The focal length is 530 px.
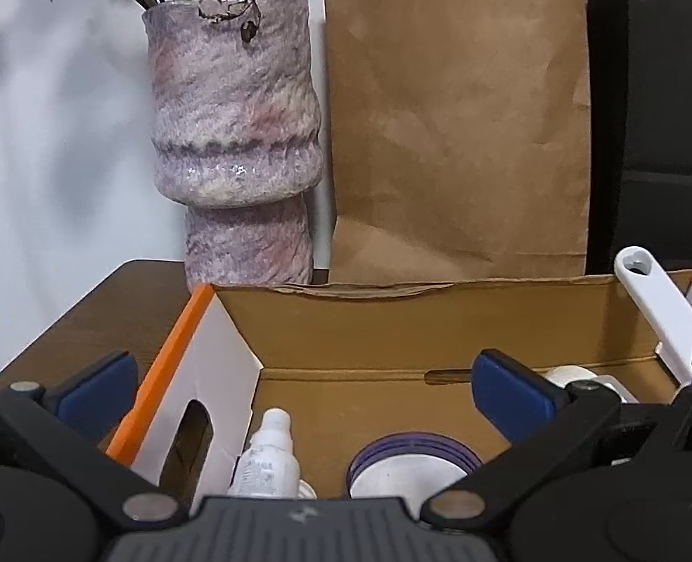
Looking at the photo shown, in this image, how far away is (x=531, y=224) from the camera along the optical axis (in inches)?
14.74

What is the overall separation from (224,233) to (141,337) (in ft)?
0.344

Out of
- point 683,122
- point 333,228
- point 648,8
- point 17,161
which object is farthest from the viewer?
point 17,161

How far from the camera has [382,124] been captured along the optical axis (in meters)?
0.387

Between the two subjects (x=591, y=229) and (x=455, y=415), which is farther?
(x=591, y=229)

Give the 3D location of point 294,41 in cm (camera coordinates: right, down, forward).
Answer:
(-3.4, -16.6, 33.6)

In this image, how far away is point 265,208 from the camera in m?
0.382

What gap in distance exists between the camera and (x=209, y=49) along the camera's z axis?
1.014 feet

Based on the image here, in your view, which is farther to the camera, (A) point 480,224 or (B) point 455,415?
(A) point 480,224

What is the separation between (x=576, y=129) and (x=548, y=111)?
26 millimetres

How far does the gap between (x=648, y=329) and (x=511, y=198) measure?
13.9cm

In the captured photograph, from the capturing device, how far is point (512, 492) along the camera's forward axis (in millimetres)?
67

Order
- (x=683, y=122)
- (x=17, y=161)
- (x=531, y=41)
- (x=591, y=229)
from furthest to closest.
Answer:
(x=17, y=161), (x=591, y=229), (x=531, y=41), (x=683, y=122)

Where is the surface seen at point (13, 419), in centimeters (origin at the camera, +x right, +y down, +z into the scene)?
(-5.7, 2.6, 7.6)

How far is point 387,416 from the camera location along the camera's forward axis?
30.3 cm

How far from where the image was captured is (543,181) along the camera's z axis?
363mm

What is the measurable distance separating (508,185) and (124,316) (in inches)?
12.65

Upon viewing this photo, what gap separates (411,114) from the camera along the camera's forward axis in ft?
1.232

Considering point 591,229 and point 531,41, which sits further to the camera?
point 591,229

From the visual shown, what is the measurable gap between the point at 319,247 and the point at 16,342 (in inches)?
19.66

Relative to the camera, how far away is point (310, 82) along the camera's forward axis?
366mm

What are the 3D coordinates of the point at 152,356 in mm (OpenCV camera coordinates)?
(-139, 57, 361)

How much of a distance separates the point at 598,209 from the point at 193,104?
1.003 feet
